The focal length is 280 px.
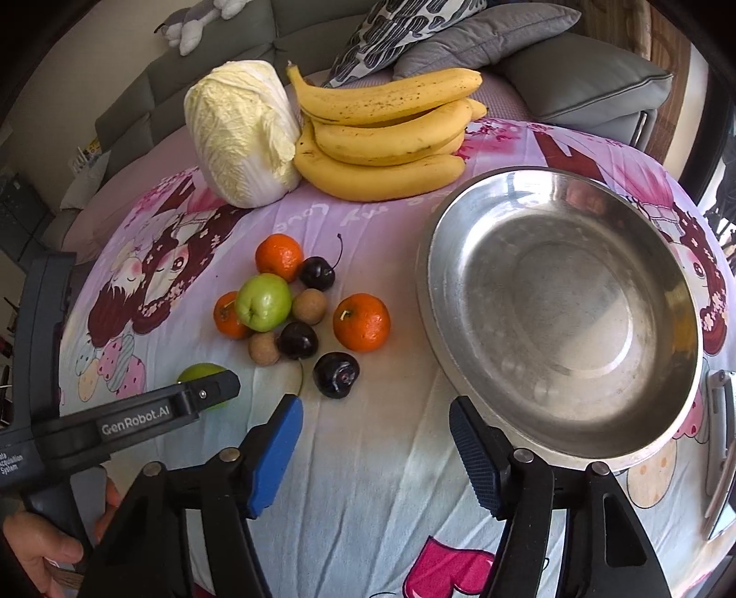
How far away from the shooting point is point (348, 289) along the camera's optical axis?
20.5cm

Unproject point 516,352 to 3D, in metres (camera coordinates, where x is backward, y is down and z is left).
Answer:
(-0.161, 0.017, -0.090)

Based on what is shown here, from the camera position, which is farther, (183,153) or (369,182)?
(183,153)

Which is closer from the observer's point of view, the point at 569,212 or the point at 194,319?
the point at 569,212

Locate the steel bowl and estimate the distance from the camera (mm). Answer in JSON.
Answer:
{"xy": [465, 368], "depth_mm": 144}

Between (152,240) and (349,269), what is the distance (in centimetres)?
32.6

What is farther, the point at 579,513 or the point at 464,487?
the point at 464,487

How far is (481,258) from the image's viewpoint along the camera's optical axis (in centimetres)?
19.1

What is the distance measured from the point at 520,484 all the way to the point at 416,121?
0.869 feet

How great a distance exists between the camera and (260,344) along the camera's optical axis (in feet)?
0.586

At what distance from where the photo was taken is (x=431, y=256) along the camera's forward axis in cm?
16.8

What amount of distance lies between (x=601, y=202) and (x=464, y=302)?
0.167 metres

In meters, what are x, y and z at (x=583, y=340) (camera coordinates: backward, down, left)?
(-0.152, 0.010, -0.142)

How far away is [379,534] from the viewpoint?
0.125 meters

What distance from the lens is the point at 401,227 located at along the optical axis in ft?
0.725

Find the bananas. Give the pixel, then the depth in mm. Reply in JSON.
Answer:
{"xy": [387, 134], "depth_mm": 202}

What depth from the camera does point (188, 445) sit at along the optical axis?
0.171 meters

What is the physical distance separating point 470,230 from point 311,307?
12.8cm

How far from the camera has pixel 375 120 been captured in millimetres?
205
